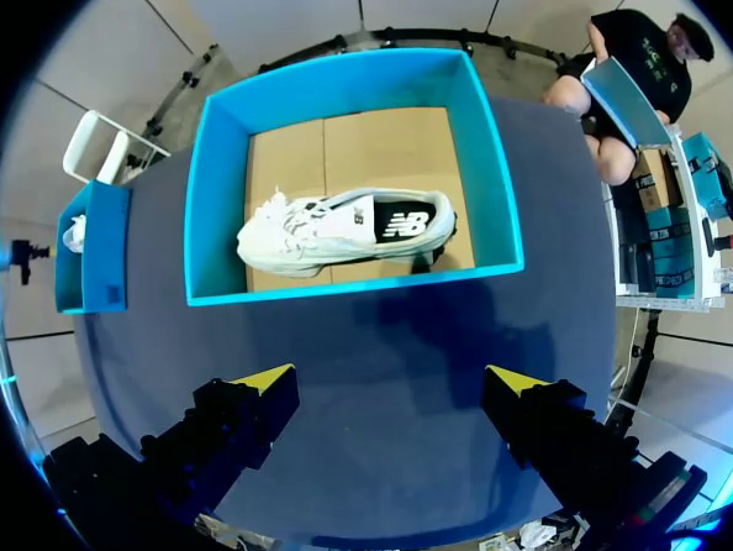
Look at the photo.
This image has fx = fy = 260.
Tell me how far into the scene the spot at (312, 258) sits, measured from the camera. The depth is 304 millimeters.
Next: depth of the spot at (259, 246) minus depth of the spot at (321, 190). Approximately -66 millimeters.
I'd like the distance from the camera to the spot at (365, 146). Approximately 377 millimeters.
